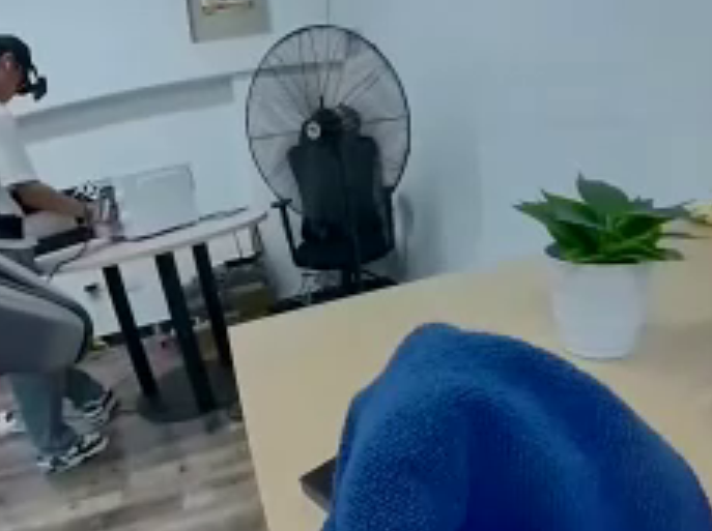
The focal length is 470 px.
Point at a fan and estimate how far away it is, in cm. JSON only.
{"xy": [324, 100], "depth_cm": 194.1}
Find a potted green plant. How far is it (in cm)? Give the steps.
Position in the image: (607, 237)
Edges: (553, 283), (668, 244)
Size in the image = sqrt((668 - 553)**2 + (283 - 244)**2) = 121 px
Physical size ~ 10.0 cm
Distance from the camera = focal length * physical size / size in the image = 470 * 10.0 / 121 = 38.8 cm
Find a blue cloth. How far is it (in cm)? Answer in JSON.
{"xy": [492, 448], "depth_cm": 10.3}
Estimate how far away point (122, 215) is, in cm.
151.0
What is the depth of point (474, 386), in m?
0.11
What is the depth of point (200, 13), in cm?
230.4
